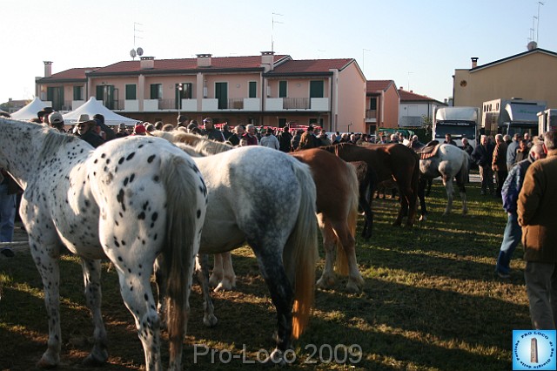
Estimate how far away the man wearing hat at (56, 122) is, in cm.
737.5
